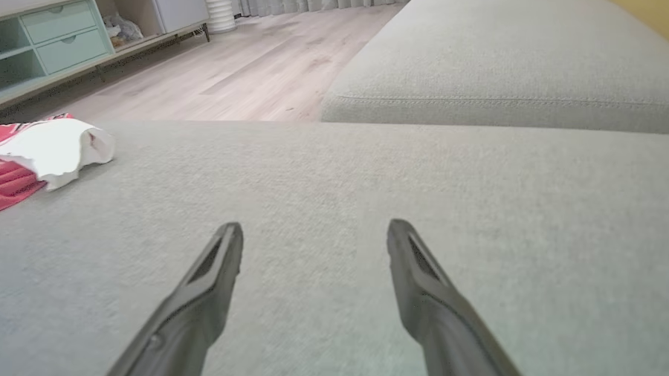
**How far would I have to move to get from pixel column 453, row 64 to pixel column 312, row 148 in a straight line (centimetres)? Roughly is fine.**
Around 35 centimetres, point to point.

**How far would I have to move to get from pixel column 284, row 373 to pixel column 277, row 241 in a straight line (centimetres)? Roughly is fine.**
Around 8 centimetres, point to point.

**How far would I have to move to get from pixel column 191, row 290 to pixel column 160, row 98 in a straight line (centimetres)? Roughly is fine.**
Around 202 centimetres, point to point.

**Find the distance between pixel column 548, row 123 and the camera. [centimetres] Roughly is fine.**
Maybe 50 centimetres.

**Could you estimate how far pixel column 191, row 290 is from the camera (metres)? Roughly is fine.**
Roughly 0.08 metres from the viewpoint.

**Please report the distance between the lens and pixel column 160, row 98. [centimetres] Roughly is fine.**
The depth is 184 centimetres.

